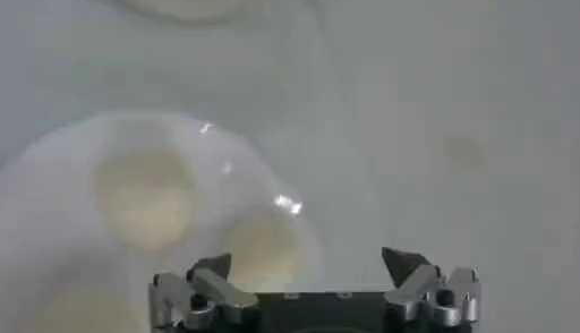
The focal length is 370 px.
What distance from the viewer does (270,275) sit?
377 millimetres

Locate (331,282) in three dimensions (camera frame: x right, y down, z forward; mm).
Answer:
(49, 138, 438)

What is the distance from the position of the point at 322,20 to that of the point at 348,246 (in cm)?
39.4

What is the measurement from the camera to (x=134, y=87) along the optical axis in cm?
35.7

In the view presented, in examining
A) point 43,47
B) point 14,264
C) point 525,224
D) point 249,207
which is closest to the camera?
point 14,264

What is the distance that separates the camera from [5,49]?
0.291m

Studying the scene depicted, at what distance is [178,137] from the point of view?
346 mm

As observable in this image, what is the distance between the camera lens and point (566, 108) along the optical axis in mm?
409

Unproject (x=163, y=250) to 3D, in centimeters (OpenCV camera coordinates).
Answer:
(-10.8, 7.2, 31.4)

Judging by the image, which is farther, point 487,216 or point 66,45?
point 487,216

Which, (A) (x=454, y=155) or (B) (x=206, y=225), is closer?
(B) (x=206, y=225)

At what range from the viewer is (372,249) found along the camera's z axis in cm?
51.4

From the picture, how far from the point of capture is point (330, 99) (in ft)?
1.899

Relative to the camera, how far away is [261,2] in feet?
1.795

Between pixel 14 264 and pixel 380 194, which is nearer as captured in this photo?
pixel 14 264

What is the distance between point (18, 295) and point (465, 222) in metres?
0.486

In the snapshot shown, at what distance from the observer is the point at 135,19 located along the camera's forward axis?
0.386m

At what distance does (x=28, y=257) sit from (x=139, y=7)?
26.4 centimetres

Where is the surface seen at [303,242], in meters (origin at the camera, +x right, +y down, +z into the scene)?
(0.015, 0.086, 0.417)

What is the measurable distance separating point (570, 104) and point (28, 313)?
0.537 m

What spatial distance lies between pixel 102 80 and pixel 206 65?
0.126m

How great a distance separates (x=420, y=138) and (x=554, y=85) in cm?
16.9

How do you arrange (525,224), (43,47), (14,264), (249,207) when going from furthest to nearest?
(525,224)
(249,207)
(43,47)
(14,264)
